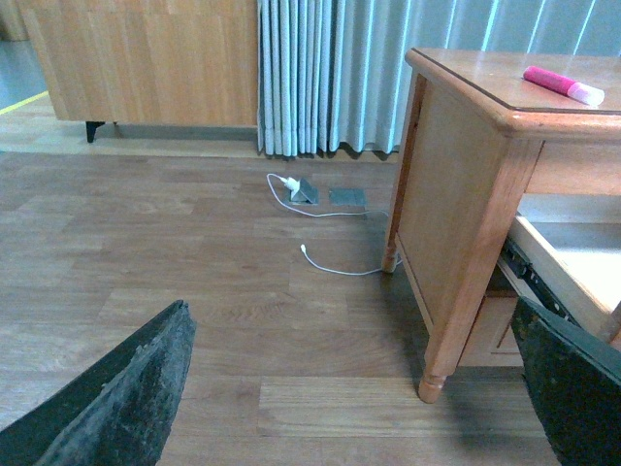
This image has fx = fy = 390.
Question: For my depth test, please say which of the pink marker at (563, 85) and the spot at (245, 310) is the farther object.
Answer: The spot at (245, 310)

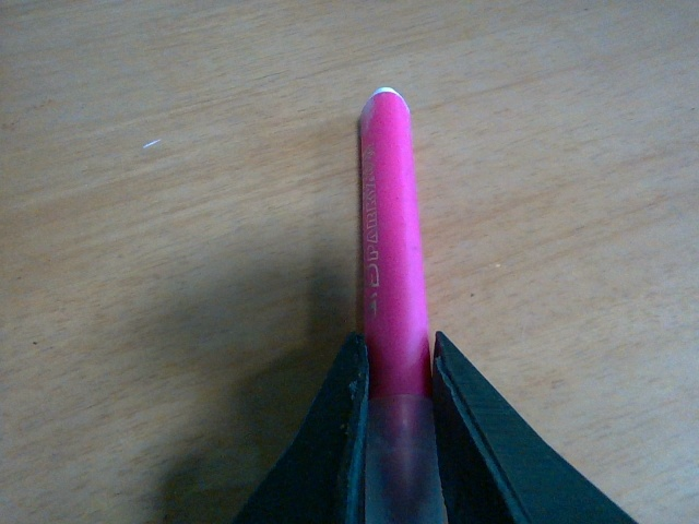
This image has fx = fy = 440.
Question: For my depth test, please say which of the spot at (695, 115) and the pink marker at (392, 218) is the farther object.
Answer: The spot at (695, 115)

